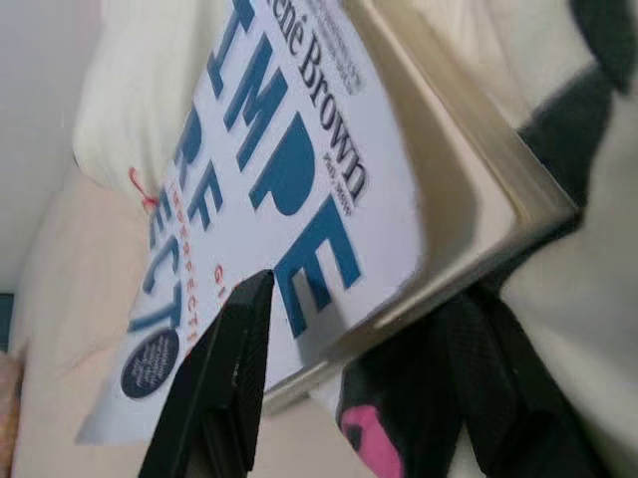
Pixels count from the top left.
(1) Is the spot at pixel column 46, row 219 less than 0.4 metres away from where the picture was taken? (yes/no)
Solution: no
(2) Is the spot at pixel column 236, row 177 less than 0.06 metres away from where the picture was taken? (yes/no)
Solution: no
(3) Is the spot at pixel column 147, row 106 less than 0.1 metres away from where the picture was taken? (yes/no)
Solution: no
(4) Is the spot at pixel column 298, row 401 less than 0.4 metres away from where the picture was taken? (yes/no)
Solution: yes
